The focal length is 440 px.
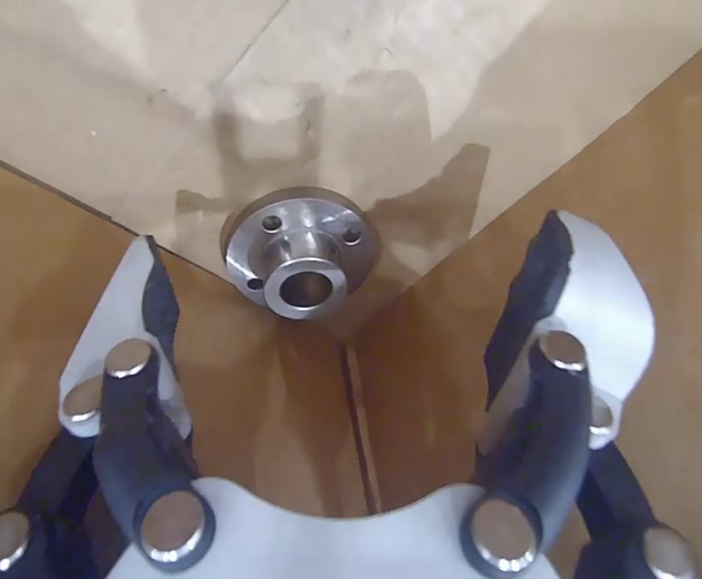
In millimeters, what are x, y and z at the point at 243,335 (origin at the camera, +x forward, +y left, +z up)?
(190, 48, -20)

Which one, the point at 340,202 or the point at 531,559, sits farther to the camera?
the point at 340,202

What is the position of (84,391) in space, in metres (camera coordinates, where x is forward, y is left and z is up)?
(0.084, 0.051, -0.020)

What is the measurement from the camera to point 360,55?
128 mm

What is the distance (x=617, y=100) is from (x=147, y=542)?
18.4 centimetres

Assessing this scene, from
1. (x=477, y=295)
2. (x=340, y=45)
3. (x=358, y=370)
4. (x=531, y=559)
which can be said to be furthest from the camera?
(x=358, y=370)

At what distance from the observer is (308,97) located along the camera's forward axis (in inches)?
5.37

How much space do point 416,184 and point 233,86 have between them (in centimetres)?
7.7

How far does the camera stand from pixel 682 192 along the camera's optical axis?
0.137m

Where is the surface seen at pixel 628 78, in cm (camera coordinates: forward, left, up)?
(14.5, -9.8, 7.4)

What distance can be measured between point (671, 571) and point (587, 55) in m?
0.142

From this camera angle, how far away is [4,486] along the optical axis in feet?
0.347

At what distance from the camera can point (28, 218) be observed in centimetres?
13.8

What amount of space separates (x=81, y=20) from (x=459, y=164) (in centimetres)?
13.1

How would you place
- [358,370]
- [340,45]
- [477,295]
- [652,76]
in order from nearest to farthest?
1. [340,45]
2. [652,76]
3. [477,295]
4. [358,370]

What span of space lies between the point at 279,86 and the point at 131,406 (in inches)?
4.00

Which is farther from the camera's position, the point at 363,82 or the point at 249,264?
the point at 249,264

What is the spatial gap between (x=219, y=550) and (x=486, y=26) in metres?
0.144

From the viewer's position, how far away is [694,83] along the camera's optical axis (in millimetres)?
139

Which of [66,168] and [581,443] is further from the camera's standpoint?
[66,168]

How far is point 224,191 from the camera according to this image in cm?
16.0

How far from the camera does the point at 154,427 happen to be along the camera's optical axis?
0.077m

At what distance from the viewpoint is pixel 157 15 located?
0.112m
